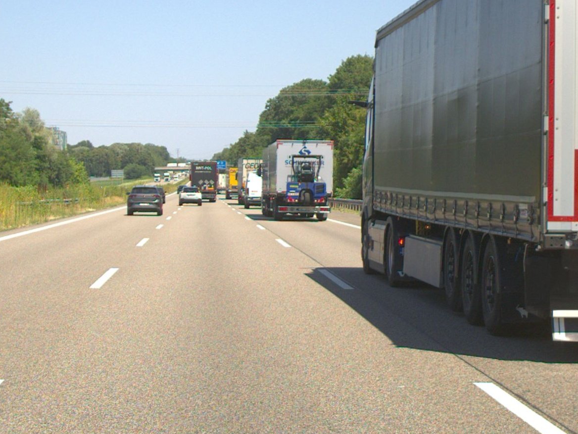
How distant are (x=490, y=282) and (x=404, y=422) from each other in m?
7.05

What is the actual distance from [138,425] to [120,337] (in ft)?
21.3

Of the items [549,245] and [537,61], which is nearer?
[537,61]

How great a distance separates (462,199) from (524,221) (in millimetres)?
4209

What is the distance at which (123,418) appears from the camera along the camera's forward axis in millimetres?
11324

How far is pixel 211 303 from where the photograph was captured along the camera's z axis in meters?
22.1

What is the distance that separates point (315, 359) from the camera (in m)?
15.3

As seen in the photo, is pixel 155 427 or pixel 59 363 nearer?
pixel 155 427

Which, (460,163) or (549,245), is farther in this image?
(460,163)

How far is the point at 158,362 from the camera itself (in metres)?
15.0

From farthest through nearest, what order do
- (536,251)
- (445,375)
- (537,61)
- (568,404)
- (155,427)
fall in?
(536,251) > (445,375) > (537,61) > (568,404) > (155,427)

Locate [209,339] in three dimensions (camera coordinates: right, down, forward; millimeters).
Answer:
(-811, 1235, 17306)

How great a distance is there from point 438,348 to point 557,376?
8.26 feet

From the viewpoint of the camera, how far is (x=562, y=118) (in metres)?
13.3

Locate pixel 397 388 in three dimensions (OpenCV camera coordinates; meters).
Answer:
(0.84, 1.32, 13.24)

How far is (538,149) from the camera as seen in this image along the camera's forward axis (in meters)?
13.5

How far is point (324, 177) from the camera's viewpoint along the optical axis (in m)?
74.0

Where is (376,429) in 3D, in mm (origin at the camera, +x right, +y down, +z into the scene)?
(566, 1362, 10977)

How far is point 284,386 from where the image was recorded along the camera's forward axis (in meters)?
13.3

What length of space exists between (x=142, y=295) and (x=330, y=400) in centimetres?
1196

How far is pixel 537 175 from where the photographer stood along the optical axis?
13464mm

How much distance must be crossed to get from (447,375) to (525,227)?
2184mm

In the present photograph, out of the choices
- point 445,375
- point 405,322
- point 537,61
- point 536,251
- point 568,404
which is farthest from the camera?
point 405,322
